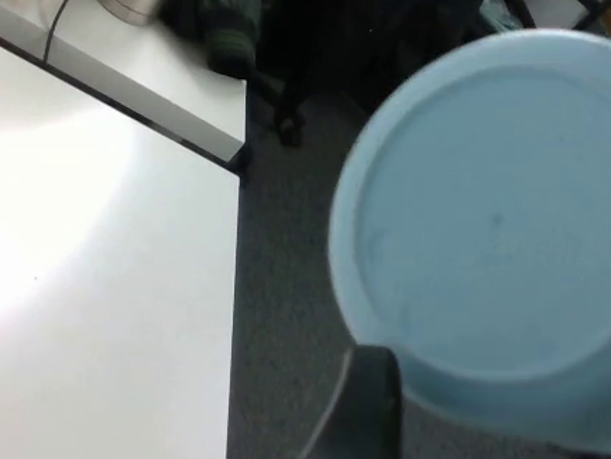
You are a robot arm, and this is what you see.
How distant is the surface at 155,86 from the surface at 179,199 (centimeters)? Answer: 16.3 cm.
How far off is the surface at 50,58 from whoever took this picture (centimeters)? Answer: 88.7 cm.
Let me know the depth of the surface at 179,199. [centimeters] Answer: 83.5 cm.
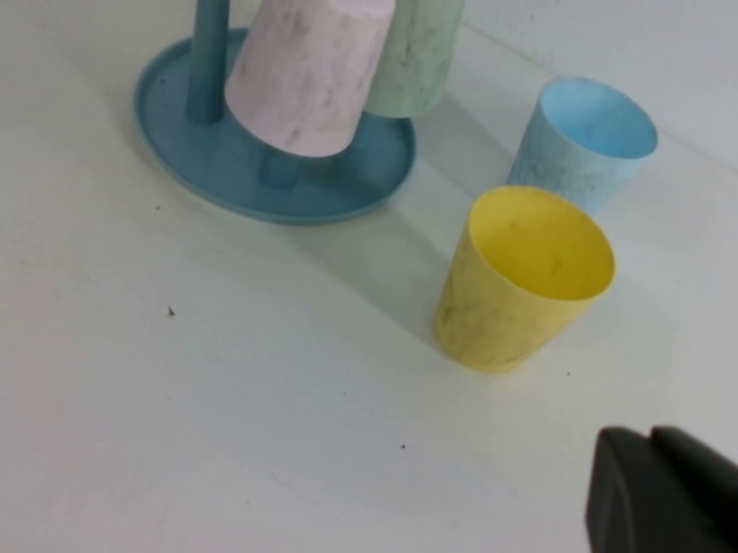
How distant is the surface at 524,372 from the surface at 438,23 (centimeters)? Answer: 20.0 cm.
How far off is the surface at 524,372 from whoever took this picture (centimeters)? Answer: 39.8 cm.
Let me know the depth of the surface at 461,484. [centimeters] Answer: 34.5 cm.
